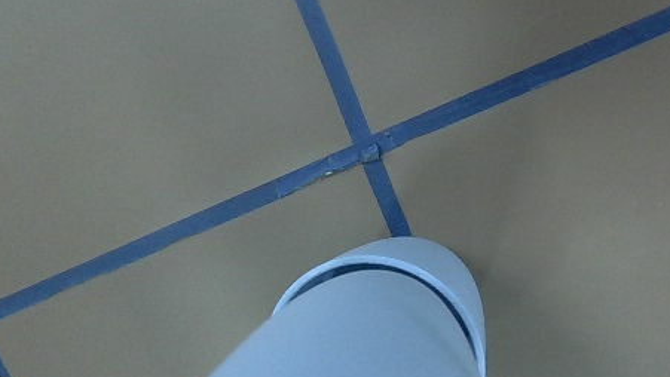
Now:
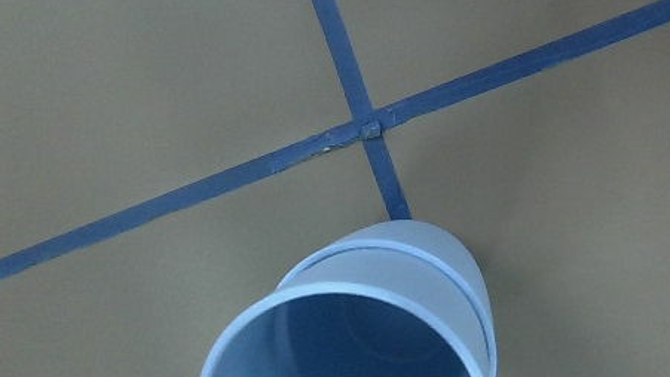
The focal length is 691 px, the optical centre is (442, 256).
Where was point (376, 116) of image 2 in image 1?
[374, 140]
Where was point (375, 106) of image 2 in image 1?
[373, 130]
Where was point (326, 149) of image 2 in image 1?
[328, 173]
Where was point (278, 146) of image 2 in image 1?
[283, 171]
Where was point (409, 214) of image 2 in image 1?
[408, 231]
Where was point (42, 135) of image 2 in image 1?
[63, 170]
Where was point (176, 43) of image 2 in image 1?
[184, 79]
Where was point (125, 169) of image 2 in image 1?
[141, 199]
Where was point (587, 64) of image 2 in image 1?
[573, 83]
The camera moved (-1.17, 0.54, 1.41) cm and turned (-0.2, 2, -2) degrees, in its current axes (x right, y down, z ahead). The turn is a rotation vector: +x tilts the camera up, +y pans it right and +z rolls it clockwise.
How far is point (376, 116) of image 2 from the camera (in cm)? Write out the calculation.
Same point in image 1: (374, 140)
Lens distortion: small
Without the rotation = (374, 140) rotated by (0.2, -2, 2) degrees = (354, 134)
Disparity in x = 354 - 376 = -22 px
Pixels from centre = 354 - 442 = -88 px
Depth = (focal length * move right - pixels from centre * move ahead) / disparity = (691 * (-1.17) - (-88) * 1.41) / (-22) = (-808.47 - (-124.08)) / (-22) = -684.39 / (-22) = 31.1 cm
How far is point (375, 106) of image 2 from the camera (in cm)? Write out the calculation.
Same point in image 1: (373, 130)
Lens distortion: small
Without the rotation = (373, 130) rotated by (0.2, -2, 2) degrees = (353, 124)
Disparity in x = 353 - 375 = -22 px
Pixels from centre = 353 - 442 = -89 px
Depth = (focal length * move right - pixels from centre * move ahead) / disparity = (691 * (-1.17) - (-89) * 1.41) / (-22) = (-808.47 - (-125.49)) / (-22) = -682.98 / (-22) = 31.0 cm
